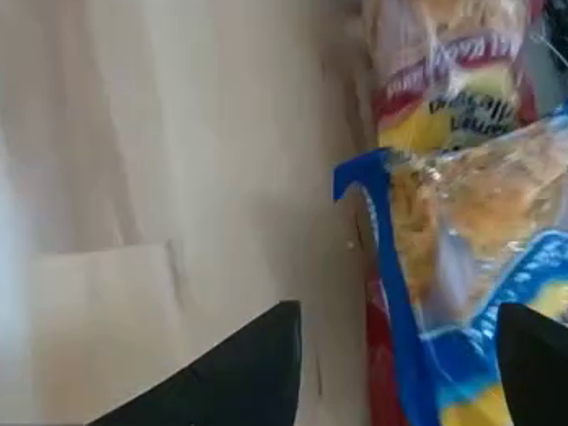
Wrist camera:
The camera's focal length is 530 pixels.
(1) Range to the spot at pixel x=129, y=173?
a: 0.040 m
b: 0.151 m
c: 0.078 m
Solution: b
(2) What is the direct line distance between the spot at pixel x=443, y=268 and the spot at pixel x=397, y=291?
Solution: 0.014 m.
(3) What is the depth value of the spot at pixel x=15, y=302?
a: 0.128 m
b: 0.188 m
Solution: a
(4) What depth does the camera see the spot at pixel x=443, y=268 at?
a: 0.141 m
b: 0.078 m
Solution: a
